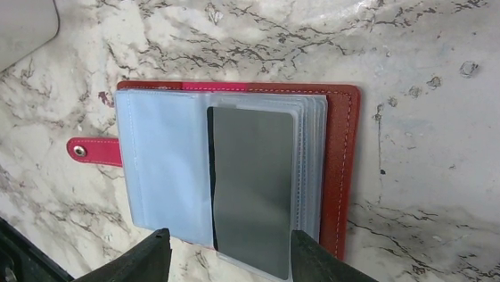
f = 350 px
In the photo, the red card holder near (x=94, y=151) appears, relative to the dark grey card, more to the left.
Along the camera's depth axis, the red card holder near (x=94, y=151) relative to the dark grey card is farther.
